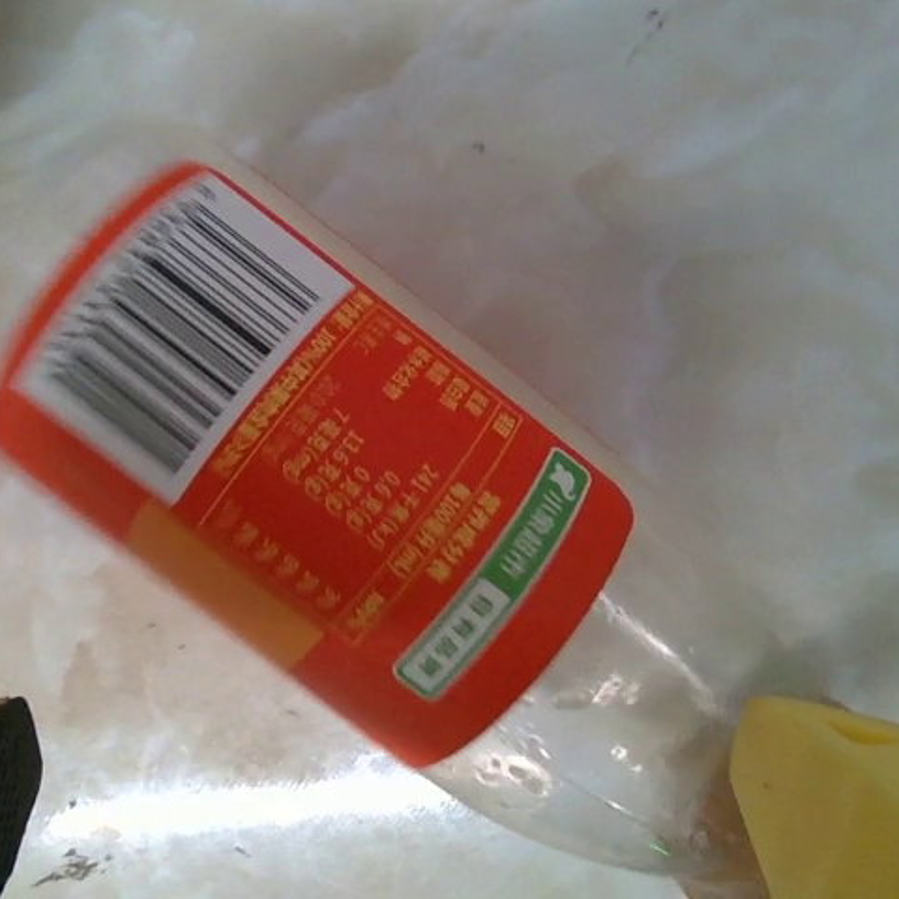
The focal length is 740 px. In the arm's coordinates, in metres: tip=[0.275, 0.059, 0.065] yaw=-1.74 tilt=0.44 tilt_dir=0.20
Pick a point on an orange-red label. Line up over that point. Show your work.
Orange-red label: pixel (315, 471)
Spot straight below the gripper: (385, 735)
Gap right in the picture ≈ -0.007 m
Gap up in the picture ≈ 0.034 m
Picture right, in the arm's axes = (cos(yaw), sin(yaw)) = (cos(-1.74), sin(-1.74)) = (-0.168, -0.986)
Picture up, in the arm's axes = (-sin(yaw), cos(yaw)) = (0.986, -0.168)
Move = gap right × picture right + gap up × picture up = -0.007 × (-0.168, -0.986) + 0.034 × (0.986, -0.168) = (0.035, 0.001) m
Target = tip + move = (0.275, 0.059) + (0.035, 0.001) = (0.310, 0.060) m
Distance to move = √(0.035² + 0.001²) = 0.035 m
Lined up before the move (within 0.02 m)? 0.035 ≥ 0.02, so no
